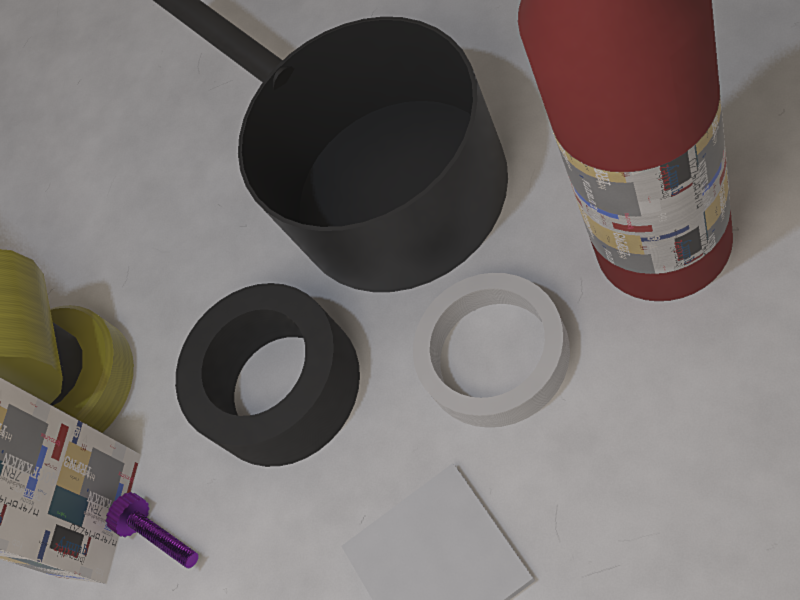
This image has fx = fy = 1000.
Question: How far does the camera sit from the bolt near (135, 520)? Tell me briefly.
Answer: Looks like 67.7 centimeters.

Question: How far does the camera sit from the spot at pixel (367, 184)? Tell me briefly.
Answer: Looks like 75.5 centimeters.

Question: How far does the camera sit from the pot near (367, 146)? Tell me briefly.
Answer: Looks like 77.0 centimeters.

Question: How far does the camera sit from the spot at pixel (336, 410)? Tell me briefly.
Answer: Looks like 66.3 centimeters.

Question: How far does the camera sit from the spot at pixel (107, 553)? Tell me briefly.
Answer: Looks like 68.6 centimeters.

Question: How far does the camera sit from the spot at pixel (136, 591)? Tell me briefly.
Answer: Looks like 67.5 centimeters.

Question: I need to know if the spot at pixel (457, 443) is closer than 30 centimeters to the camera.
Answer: No.

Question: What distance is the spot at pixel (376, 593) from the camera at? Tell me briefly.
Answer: 61.3 centimeters.

